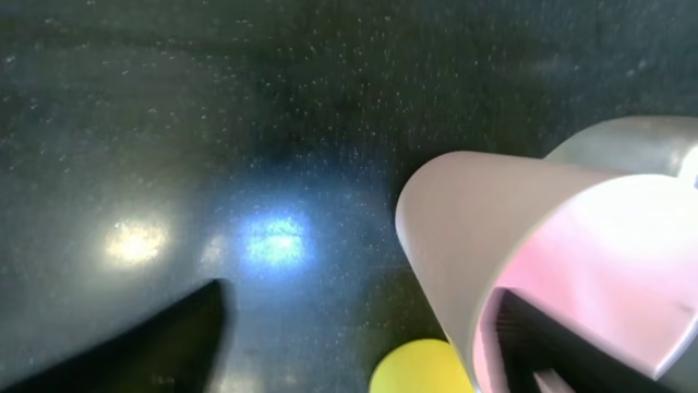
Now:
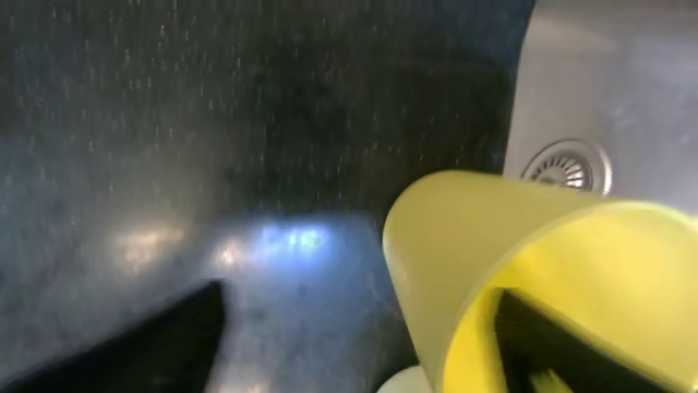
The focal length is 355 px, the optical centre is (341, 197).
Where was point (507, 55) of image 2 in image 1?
hidden
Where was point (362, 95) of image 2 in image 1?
[359, 290]
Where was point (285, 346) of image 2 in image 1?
out of view
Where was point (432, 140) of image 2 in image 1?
[413, 316]
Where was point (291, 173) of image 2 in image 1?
[298, 350]
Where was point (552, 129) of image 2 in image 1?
hidden
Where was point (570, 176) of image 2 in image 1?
hidden
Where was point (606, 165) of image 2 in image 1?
hidden
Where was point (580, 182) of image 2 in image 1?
hidden
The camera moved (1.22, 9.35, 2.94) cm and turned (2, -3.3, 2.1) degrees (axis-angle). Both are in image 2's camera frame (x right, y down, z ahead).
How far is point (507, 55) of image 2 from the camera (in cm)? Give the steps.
Same point in image 1: hidden, so can't triangulate
Depth by eye ≈ 15.2 cm
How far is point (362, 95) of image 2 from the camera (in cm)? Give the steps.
Same point in image 1: (359, 290)
Lens distortion: small
Corrected for the turn = (359, 290) rotated by (-2, 3.3, -2.1) degrees = (384, 303)
Shift in y = 303 - 95 = 208 px
Pixels from centre = 303 - 197 = 106 px
Depth = (focal length · move down - pixels from centre · move ahead) / shift = (355 · 9.35 - 106 · 2.94) / 208 = (3319.25 - 311.64) / 208 = 3007.61 / 208 = 14.5 cm
